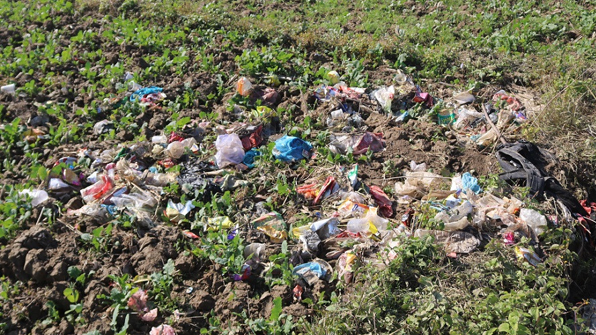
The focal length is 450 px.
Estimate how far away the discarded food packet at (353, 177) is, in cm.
493.8
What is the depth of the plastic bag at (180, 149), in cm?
548.0
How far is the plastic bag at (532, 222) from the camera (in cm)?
403.5
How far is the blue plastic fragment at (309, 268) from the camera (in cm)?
396.5
